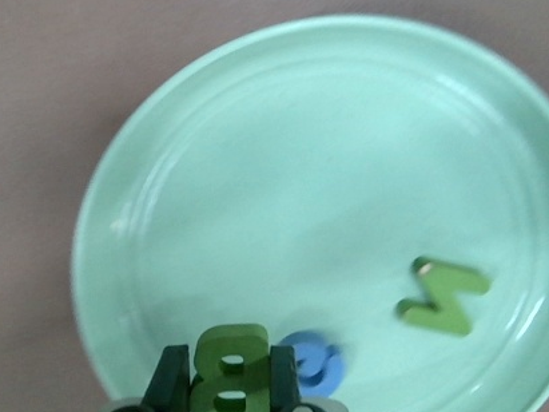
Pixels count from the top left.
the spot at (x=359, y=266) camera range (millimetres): 218
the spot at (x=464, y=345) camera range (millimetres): 228
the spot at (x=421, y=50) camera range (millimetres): 178
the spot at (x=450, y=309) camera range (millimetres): 218
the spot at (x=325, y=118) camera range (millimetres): 199
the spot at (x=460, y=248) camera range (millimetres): 216
